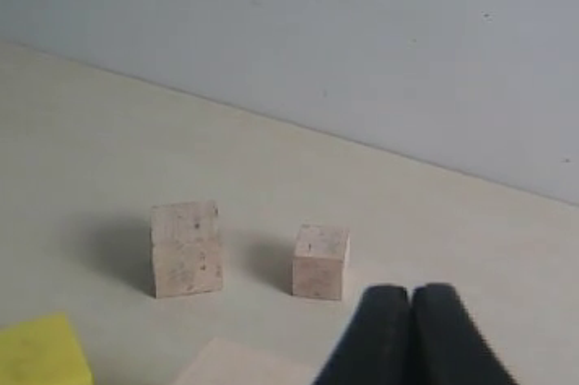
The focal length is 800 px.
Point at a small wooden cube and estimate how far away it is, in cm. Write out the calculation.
Position in the image: (322, 246)
Opposite edges: (316, 298), (323, 227)
Apparent span = √((323 - 316)² + (298 - 227)²) = 71 px
Actual span ≈ 5.4 cm
Distance = focal length × actual span / apparent span = 800 × 5.4 / 71 = 60.8 cm
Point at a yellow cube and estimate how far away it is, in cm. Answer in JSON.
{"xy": [25, 371], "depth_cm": 45.7}
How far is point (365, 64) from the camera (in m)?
0.792
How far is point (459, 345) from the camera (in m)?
0.096
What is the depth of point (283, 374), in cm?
44.7
